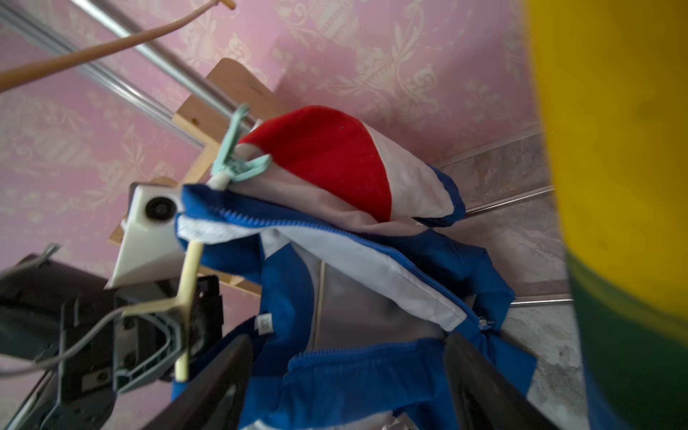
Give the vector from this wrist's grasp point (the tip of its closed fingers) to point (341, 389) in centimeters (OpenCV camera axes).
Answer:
(-0.3, 7.7, 9.0)

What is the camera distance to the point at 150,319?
0.15m

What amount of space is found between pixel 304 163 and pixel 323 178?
0.02 m

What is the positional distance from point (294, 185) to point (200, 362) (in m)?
0.14

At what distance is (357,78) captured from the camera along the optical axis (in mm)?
504

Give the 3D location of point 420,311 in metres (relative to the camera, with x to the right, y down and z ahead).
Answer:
(0.079, 0.098, 0.250)

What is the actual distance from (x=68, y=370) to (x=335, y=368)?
18.0 cm

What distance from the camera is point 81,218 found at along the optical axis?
59.0 centimetres

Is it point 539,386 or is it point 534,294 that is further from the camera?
point 534,294

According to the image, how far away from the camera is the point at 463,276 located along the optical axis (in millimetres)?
335

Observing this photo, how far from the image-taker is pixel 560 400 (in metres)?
0.29

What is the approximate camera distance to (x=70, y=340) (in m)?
0.16

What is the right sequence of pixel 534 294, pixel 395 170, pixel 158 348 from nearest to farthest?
pixel 158 348 < pixel 395 170 < pixel 534 294

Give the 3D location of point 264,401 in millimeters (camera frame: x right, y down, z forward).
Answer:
(-53, 117, 159)

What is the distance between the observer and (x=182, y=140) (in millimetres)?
775

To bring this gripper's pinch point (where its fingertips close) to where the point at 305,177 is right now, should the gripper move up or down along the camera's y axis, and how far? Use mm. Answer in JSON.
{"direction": "up", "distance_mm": 80}

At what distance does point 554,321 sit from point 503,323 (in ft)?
0.20

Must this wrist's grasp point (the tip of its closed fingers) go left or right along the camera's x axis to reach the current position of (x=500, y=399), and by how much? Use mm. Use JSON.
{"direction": "right", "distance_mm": 41}

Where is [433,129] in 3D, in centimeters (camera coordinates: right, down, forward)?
(20.8, -17.8, 56.2)

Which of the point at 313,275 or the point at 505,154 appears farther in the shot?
the point at 505,154

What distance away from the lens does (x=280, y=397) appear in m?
0.17

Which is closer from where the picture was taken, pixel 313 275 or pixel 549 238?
pixel 313 275

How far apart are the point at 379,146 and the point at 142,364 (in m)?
0.25

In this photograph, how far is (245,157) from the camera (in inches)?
7.26

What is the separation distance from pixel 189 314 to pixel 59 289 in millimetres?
150

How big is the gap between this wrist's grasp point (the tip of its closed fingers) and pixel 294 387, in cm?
10.8

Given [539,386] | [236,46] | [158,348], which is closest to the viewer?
[158,348]
